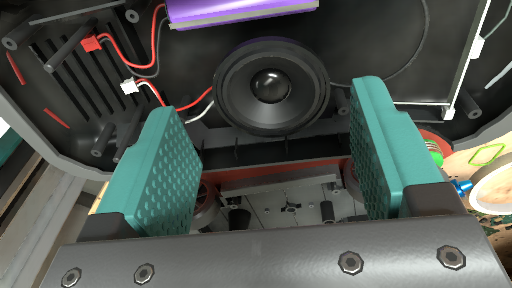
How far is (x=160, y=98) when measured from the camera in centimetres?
16.6

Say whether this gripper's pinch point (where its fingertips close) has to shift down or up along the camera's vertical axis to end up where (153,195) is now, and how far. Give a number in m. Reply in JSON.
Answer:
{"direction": "down", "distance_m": 0.024}

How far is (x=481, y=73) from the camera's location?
0.146 meters

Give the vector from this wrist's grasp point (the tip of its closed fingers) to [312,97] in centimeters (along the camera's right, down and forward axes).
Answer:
(2.3, -1.6, 2.0)

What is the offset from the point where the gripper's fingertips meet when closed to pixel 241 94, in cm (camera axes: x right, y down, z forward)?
(-1.2, -1.8, 2.5)

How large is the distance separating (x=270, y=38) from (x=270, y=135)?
55 mm

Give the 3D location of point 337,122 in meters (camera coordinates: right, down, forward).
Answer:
(0.045, -0.012, 0.170)

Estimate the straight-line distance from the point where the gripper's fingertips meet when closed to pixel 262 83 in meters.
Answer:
0.028

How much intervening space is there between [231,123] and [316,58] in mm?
55

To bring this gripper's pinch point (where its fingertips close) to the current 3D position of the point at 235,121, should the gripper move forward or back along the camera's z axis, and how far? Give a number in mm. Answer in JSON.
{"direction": "forward", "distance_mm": 33}

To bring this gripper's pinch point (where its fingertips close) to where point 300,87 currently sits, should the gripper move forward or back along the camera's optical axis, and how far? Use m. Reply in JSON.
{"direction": "forward", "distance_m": 0.021}

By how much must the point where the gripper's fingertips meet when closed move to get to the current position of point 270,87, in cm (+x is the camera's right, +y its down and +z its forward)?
(0.2, -2.0, 1.8)

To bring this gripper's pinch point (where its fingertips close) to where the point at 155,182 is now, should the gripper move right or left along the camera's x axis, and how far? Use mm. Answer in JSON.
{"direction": "left", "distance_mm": 38}

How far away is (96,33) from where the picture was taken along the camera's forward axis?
0.149 meters

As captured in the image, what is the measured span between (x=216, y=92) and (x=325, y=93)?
53mm

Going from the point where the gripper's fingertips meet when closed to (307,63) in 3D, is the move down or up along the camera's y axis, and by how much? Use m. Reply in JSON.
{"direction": "up", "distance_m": 0.029}

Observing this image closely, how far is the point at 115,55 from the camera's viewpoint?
161mm

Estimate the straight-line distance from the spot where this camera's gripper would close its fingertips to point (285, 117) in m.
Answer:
0.034

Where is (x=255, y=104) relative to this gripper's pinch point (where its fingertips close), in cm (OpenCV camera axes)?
(-0.5, -1.4, 3.0)

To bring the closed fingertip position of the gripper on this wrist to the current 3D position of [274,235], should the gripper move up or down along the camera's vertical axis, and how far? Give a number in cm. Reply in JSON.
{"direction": "down", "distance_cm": 2.7}
